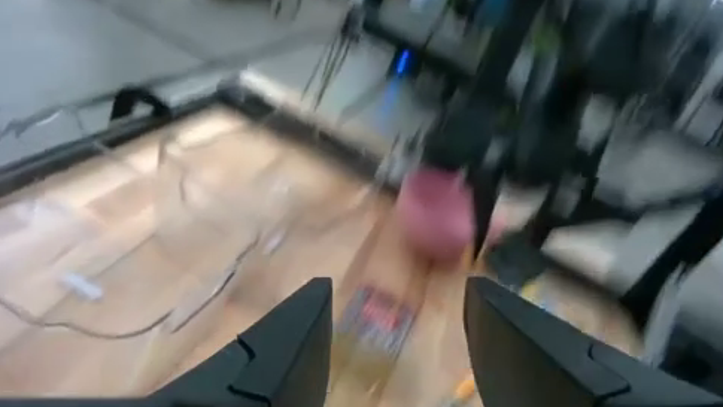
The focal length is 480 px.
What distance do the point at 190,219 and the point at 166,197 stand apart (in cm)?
4.4

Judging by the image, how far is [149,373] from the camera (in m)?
0.37

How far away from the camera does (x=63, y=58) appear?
248.6 centimetres

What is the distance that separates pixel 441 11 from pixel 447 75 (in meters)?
0.36

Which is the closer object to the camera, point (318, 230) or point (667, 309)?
point (318, 230)

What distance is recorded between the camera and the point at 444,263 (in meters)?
0.65

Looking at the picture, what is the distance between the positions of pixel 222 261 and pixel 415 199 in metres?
0.29

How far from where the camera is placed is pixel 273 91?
890 mm

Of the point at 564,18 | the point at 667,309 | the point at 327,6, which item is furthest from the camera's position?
the point at 327,6

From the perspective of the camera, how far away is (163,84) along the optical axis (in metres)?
2.64

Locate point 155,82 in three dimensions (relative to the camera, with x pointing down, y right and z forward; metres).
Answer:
(-0.658, -1.122, 2.629)

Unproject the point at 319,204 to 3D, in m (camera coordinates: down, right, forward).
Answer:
(0.002, -0.057, 0.656)

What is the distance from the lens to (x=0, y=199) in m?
0.45

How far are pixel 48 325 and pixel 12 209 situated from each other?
0.14 metres

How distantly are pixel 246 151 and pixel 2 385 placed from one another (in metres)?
0.43

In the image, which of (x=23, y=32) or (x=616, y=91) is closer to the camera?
(x=616, y=91)

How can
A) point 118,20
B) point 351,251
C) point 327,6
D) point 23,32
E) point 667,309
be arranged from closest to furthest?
point 351,251
point 667,309
point 23,32
point 118,20
point 327,6

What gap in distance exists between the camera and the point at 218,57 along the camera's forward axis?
10.577 ft

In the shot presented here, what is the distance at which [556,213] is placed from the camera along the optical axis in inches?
16.13

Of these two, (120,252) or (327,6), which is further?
(327,6)

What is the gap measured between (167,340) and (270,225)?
8.11 inches

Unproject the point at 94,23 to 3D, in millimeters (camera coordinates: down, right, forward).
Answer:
(-1105, -1636, 2946)

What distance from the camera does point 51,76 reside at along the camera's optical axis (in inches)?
90.62
